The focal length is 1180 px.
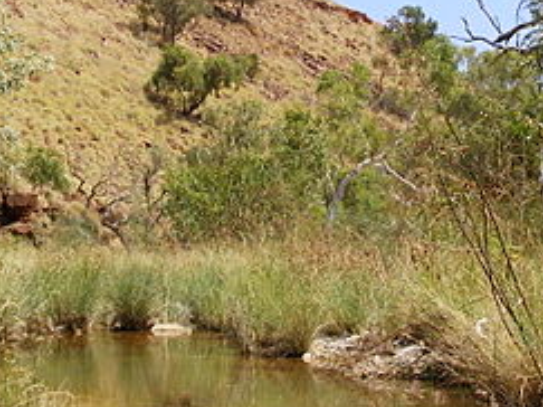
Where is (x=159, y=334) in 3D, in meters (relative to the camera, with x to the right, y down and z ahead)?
(-2.00, 2.32, 21.38)

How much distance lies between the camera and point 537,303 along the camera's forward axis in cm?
1082

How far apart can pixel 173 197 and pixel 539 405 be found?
81.0ft

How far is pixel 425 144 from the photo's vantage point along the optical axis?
1233 centimetres

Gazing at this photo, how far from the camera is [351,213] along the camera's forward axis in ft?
94.1

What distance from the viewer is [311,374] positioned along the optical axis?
15.4 m

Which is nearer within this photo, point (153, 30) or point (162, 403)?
point (162, 403)

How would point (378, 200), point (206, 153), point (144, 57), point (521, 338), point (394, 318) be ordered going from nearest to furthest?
point (521, 338) < point (394, 318) < point (378, 200) < point (206, 153) < point (144, 57)

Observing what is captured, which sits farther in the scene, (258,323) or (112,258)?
(112,258)

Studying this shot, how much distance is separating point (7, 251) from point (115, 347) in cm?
534

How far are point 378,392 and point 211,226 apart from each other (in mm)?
15755

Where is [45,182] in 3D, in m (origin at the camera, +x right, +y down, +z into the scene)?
(-7.97, -0.76, 41.90)

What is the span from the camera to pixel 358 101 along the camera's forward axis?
119 feet

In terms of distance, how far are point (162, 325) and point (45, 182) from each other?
20.9 m

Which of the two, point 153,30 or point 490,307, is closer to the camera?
point 490,307

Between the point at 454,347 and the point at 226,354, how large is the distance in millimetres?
5857

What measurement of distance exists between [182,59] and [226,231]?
31133mm

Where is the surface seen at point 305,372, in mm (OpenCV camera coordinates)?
(441, 2200, 15676)

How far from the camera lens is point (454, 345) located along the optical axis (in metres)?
12.6

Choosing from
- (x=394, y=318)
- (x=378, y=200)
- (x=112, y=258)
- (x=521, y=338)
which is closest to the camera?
(x=521, y=338)

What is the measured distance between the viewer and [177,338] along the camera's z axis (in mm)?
20683

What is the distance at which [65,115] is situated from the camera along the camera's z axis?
50.9 metres

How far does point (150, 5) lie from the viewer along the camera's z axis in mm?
67313
